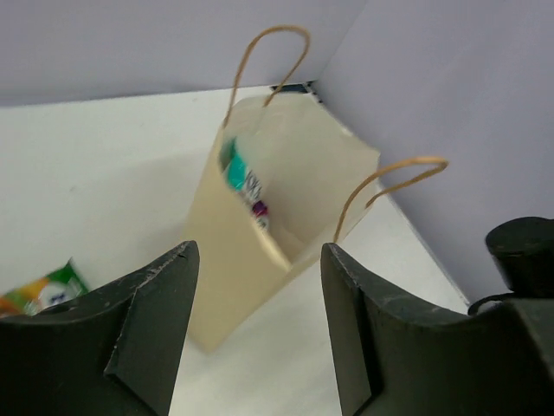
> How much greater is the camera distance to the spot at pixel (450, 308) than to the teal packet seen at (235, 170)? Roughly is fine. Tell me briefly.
Something like 285 mm.
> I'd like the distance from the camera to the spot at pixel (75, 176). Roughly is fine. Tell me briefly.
The camera is 510 mm from the spot at pixel (75, 176).
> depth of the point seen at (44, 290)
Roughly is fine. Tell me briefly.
Around 395 mm.
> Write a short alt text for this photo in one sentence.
A gripper reaches toward an open paper bag with looped handles on a white table.
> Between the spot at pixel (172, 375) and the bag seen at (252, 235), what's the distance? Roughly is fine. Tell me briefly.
They're about 157 mm apart.
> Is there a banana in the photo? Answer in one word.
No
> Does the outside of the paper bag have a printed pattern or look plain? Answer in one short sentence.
The outside of the paper bag looks plain, with no printed pattern.
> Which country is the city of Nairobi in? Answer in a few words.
Nairobi is in Kenya.
